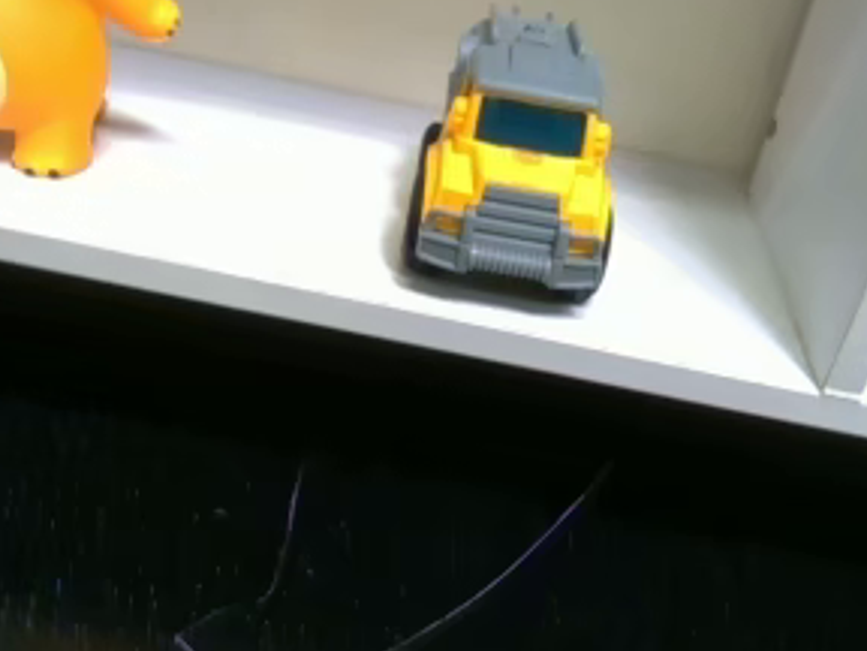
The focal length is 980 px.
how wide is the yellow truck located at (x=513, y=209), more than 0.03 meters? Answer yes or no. Yes
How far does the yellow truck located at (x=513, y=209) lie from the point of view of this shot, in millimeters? About 285 millimeters
